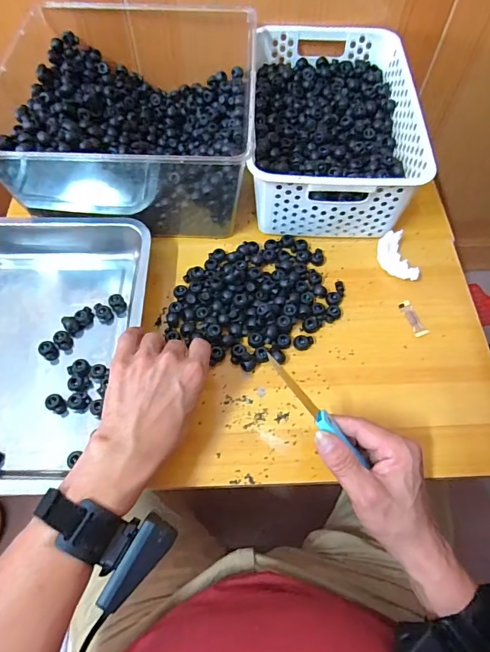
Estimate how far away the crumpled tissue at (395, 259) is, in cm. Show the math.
Edge pixels: (390, 230), (411, 281)
True size ≈ 6.8 cm
Apparent size = √((411 − 390)² + (281 − 230)²) = 55 px
Focal length ≈ 430 px
Distance from the camera = focal length × true size / apparent size = 430 × 6.8 / 55 = 53.2 cm
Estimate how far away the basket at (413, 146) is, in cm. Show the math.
Edge pixels: (340, 26), (340, 236)
True size ≈ 28.1 cm
Apparent size = 236 − 26 = 210 px
Distance from the camera = focal length × true size / apparent size = 430 × 28.1 / 210 = 57.5 cm
